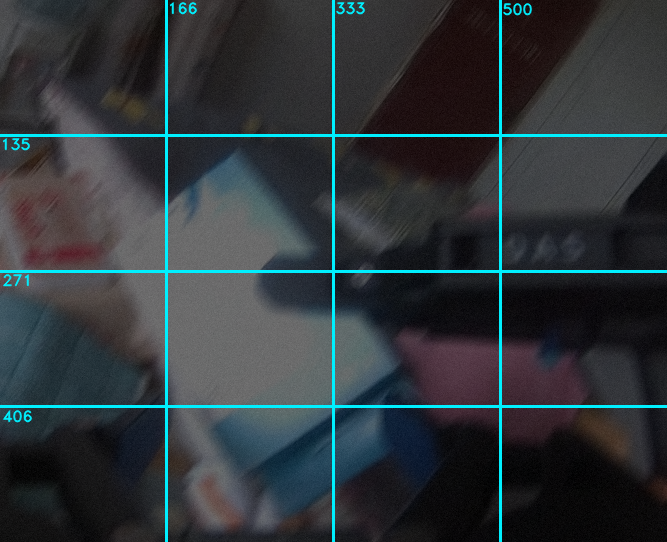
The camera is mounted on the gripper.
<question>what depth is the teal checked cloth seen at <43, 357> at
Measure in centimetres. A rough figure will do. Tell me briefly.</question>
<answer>About 23 cm.</answer>
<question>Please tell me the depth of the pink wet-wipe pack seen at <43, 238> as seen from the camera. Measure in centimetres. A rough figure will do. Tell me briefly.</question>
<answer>It's about 29 cm away.</answer>
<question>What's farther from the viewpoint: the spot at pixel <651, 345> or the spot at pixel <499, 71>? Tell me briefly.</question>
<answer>The spot at pixel <499, 71> is more distant.</answer>
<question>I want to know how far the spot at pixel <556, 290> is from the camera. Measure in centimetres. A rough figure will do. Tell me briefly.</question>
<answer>Approximately 11 cm.</answer>
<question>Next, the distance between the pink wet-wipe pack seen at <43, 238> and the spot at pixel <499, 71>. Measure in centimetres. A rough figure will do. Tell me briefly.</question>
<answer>approx 255 cm</answer>
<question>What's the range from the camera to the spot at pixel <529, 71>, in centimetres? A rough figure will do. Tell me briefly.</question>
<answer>It's about 222 cm away.</answer>
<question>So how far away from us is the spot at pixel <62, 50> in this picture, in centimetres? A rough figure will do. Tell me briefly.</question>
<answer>119 cm.</answer>
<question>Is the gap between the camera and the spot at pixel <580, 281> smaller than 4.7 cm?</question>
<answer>no</answer>
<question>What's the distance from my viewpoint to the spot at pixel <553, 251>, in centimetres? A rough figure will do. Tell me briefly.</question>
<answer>11 cm.</answer>
